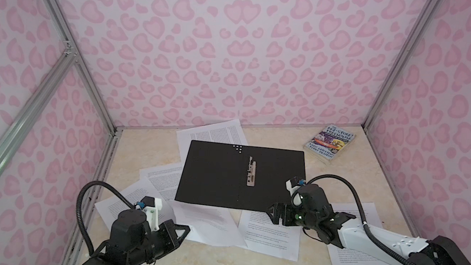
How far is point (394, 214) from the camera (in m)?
0.970
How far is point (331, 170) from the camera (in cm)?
108.4
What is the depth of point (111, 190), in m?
0.629
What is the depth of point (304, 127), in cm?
124.8
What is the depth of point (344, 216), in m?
0.666
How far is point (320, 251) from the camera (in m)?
0.871
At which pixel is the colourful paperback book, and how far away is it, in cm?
(330, 141), 114.7 cm
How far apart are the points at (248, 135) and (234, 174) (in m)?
0.225
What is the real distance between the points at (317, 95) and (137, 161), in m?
0.819
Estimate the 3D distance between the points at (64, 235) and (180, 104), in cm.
65.9
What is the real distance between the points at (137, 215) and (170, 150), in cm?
61.1
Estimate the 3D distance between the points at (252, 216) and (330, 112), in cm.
61.9
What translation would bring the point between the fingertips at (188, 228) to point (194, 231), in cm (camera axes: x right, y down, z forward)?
1.4, 1.0, 0.2
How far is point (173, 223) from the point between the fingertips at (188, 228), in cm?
8.8
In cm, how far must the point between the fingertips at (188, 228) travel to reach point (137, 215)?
19.6
